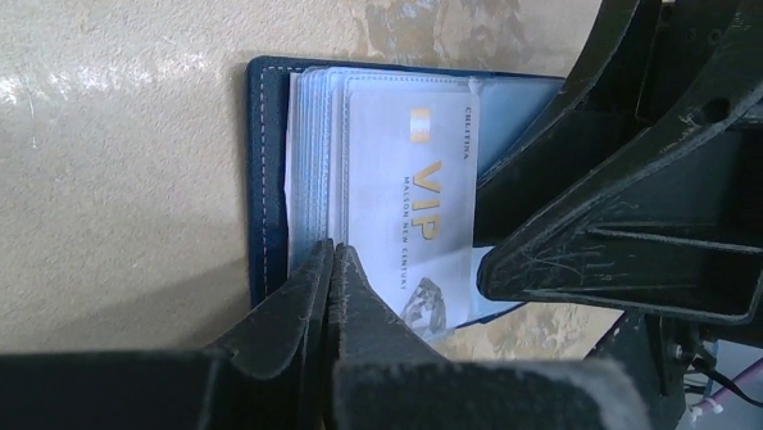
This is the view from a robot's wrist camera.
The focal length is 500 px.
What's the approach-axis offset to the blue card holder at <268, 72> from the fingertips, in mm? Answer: Approx. 34 millimetres.
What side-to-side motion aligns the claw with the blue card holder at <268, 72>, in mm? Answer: Just about 17 millimetres left.
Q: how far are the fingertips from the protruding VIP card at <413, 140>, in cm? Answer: Something like 4.4 centimetres.
